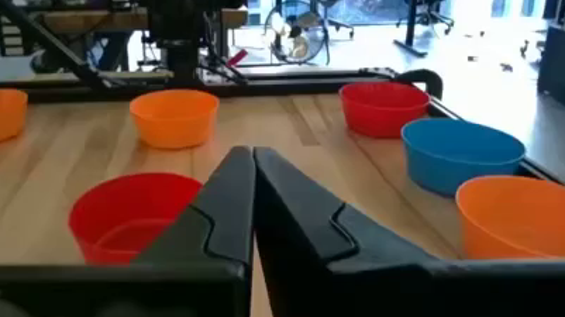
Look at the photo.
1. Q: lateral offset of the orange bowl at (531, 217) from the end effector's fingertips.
right by 25.9 cm
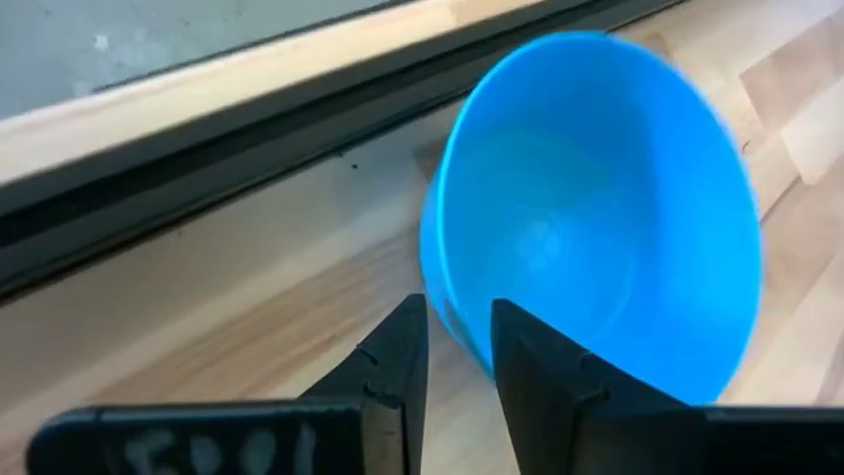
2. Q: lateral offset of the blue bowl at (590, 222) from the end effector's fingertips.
right by 5.6 cm
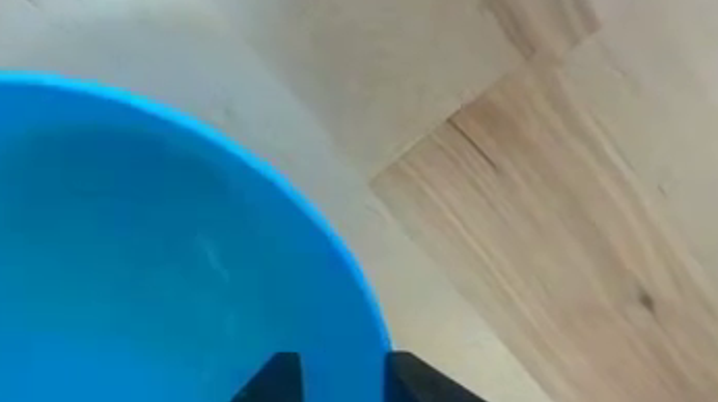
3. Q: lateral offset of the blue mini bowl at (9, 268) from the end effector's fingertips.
left by 7.1 cm
